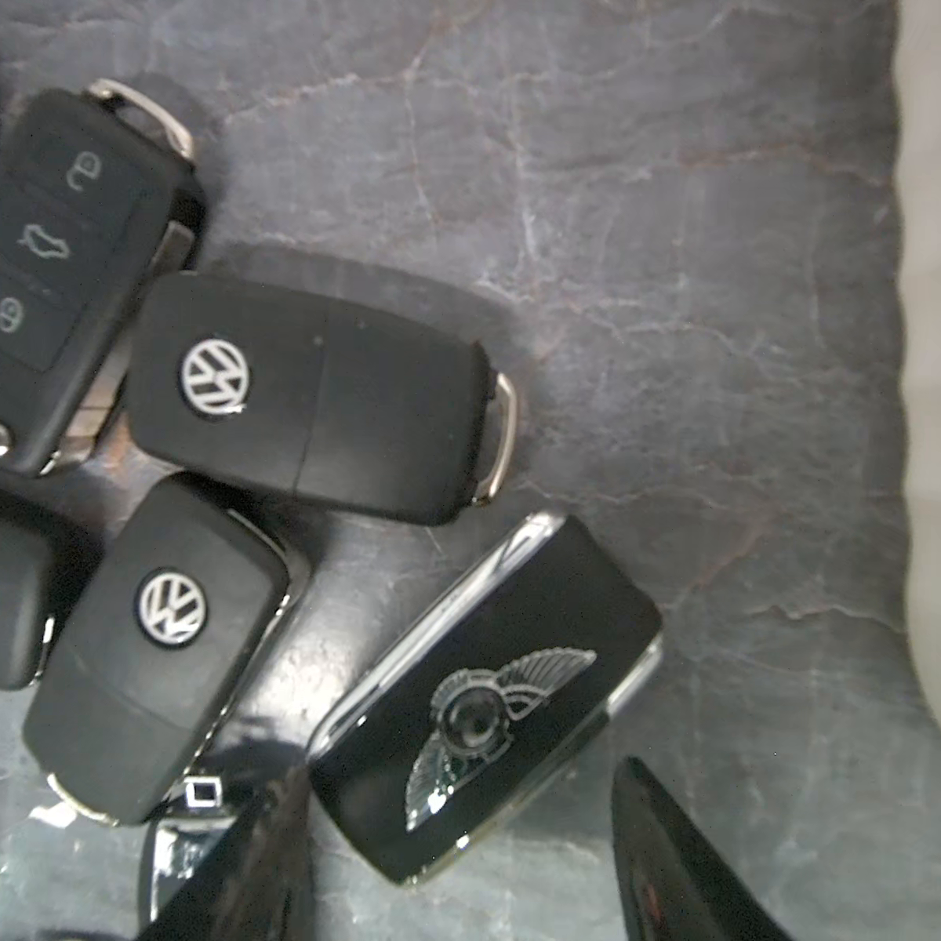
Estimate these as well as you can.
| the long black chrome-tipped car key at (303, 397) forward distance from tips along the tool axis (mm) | 22 |
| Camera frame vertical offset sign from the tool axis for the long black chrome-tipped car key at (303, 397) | up |
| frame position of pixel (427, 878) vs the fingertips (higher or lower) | lower |
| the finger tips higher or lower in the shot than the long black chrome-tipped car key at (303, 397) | lower |
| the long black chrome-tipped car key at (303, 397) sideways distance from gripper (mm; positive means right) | -28 |
